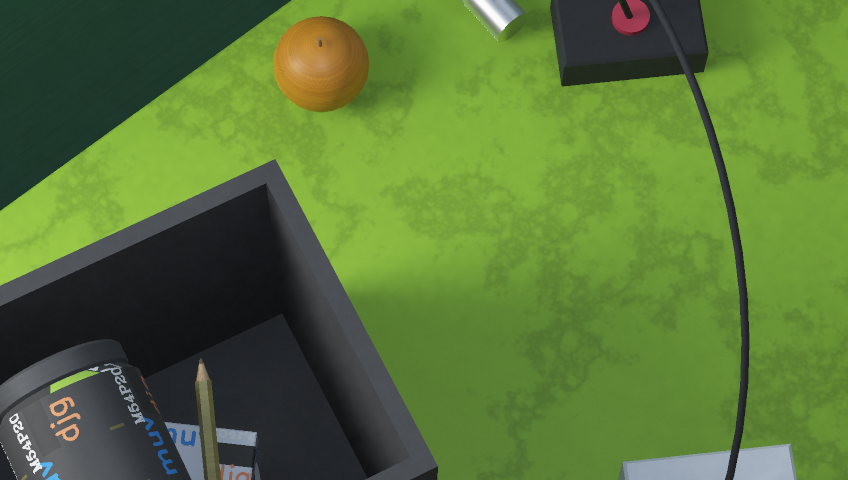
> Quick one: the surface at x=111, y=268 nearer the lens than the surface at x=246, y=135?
yes
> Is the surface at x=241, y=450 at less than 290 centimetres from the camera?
yes
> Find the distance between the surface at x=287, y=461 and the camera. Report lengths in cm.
167 centimetres
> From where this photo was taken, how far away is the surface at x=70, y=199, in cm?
174 centimetres
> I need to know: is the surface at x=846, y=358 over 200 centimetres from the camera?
no
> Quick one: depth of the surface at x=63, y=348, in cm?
158 centimetres
